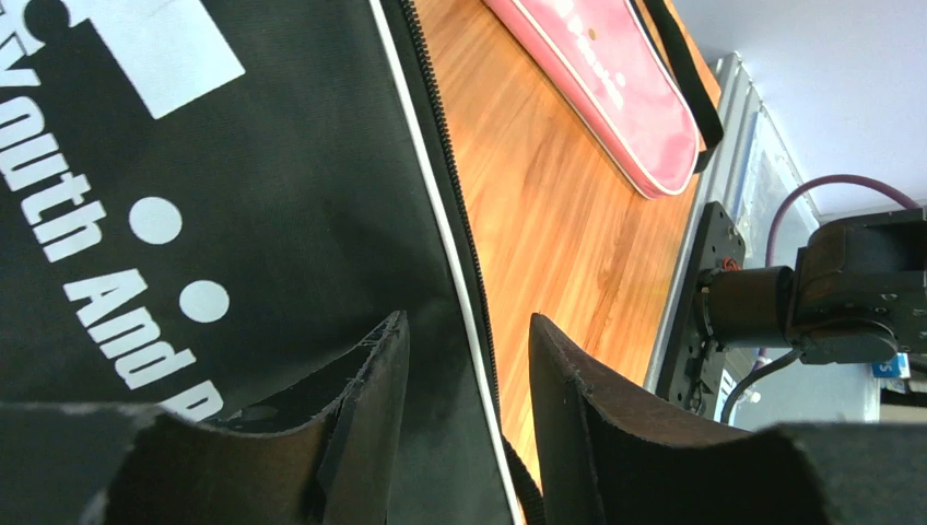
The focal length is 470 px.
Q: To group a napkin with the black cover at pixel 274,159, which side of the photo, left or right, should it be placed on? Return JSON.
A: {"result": "left"}
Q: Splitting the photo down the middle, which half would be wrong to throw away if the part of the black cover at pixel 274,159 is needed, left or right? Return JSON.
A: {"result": "left"}
